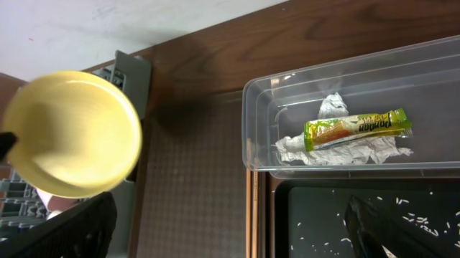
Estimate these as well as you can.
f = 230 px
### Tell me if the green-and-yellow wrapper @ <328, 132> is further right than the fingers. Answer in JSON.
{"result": true}

